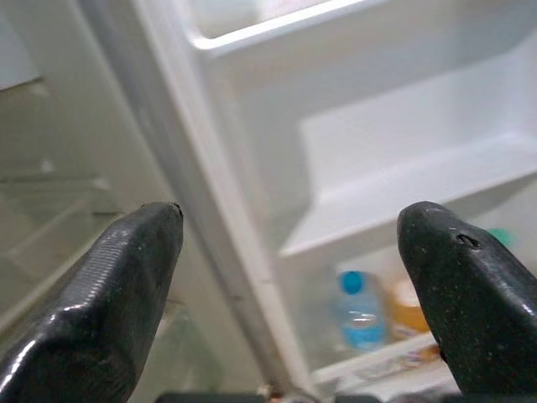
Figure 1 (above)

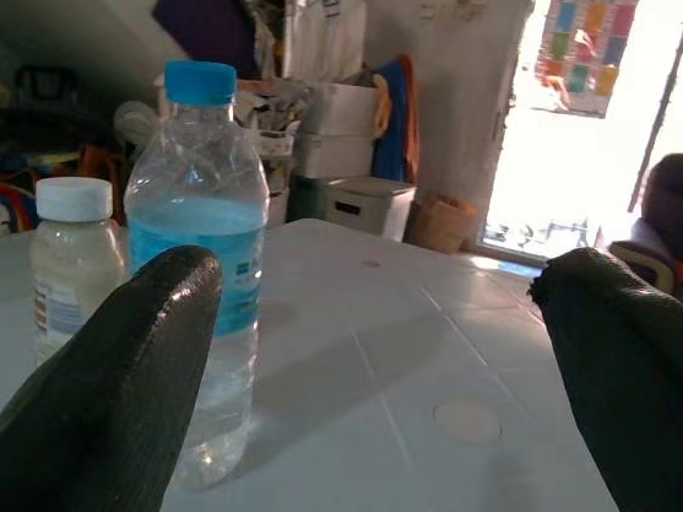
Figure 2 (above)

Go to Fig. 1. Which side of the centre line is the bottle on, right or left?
right

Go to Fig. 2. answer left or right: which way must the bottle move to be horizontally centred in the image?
right

